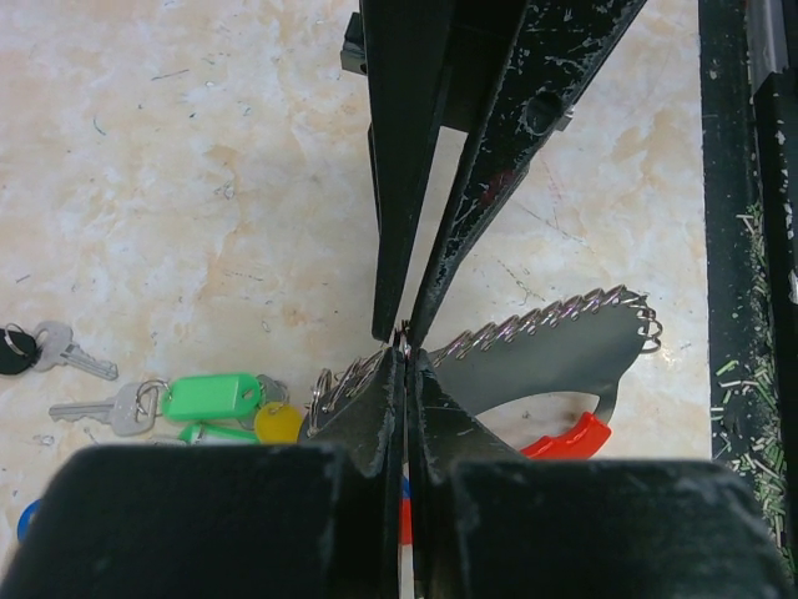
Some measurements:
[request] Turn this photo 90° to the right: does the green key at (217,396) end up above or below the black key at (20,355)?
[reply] Below.
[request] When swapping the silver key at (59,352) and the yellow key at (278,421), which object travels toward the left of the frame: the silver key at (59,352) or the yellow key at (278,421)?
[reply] The yellow key.
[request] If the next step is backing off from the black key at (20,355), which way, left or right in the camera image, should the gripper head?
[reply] Right.
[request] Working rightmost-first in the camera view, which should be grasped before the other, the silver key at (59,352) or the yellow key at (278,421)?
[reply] The yellow key.
